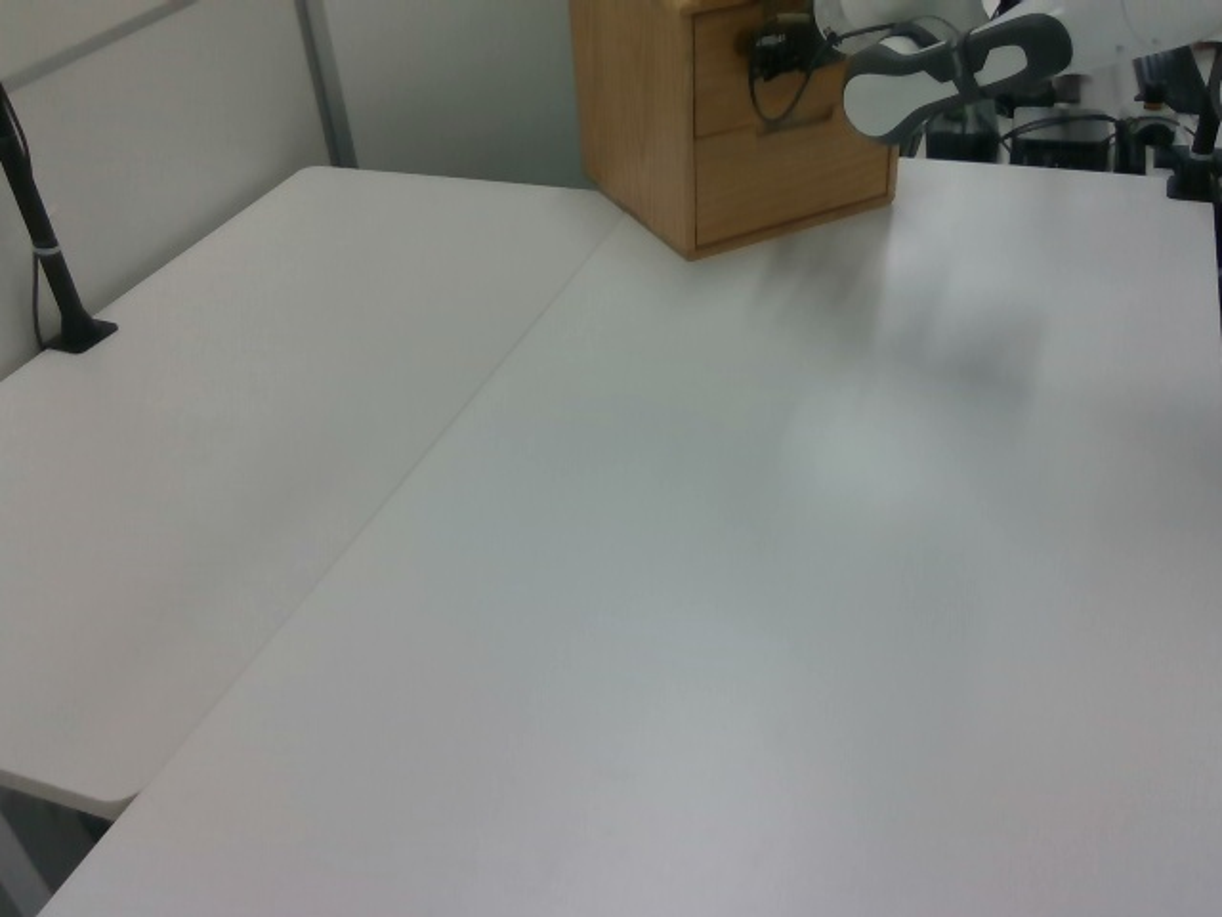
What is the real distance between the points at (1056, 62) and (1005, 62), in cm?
4.6
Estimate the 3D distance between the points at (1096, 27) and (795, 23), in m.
0.402
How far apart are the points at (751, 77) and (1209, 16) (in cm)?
60.7
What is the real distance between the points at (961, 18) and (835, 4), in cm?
14.3
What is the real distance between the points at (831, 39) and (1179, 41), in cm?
39.0
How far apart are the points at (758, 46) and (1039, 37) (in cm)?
40.2
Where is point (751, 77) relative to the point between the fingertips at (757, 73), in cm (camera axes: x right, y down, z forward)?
-0.9, 1.0, -1.6
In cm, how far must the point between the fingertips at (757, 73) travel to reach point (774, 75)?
2.5
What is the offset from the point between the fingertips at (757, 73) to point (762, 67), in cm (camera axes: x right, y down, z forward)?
0.0, 1.0, -5.3
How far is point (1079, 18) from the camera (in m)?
1.021
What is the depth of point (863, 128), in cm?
120.9
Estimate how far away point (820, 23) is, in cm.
128.7
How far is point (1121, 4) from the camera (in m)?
0.994
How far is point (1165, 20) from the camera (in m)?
0.976
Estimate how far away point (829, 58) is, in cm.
133.4
